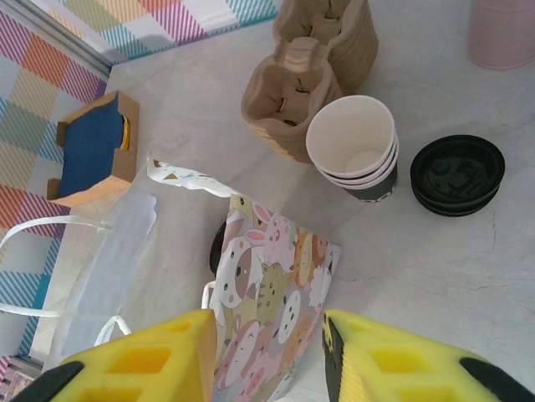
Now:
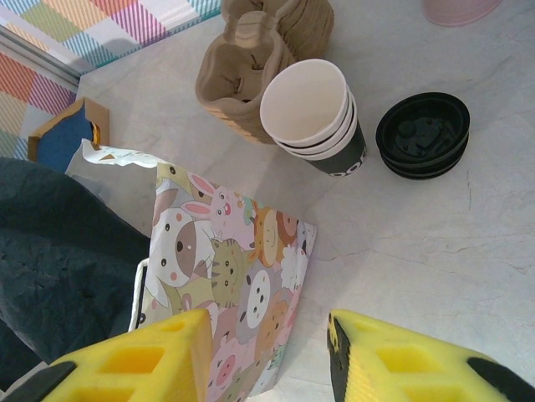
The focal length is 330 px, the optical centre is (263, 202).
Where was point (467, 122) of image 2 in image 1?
[502, 171]
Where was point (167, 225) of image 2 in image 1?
[232, 253]
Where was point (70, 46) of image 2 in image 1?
[107, 37]
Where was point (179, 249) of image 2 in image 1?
[237, 274]
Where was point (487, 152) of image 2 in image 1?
[515, 197]
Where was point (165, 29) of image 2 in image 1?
[203, 31]
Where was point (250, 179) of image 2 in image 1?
[278, 192]
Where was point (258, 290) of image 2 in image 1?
[291, 309]
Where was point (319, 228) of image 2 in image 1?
[344, 249]
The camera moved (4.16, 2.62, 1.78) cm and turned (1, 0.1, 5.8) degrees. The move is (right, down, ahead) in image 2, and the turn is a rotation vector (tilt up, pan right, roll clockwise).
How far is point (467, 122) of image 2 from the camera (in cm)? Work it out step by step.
Same point in image 1: (502, 171)
Lens distortion: small
With the camera's turn undone = (502, 171) rotated by (-1, -0.1, -5.8) degrees = (497, 153)
Disparity in y = 153 - 122 = 31 px
Pixels from centre = 153 - 202 = -49 px
Depth = (focal length * move down - pixels from centre * move ahead) / disparity = (330 * 2.62 - (-49) * 1.78) / 31 = (864.6 - (-87.22)) / 31 = 951.82 / 31 = 30.7 cm
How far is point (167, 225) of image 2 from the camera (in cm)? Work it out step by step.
Same point in image 1: (232, 253)
Lens distortion: small
With the camera's turn undone = (232, 253) rotated by (-1, -0.1, -5.8) degrees = (237, 262)
Disparity in x = 237 - 167 = 70 px
Pixels from centre = 237 - 263 = -26 px
Depth = (focal length * move right - pixels from centre * move ahead) / disparity = (330 * 4.16 - (-26) * 1.78) / 70 = (1372.8 - (-46.28)) / 70 = 1419.08 / 70 = 20.3 cm
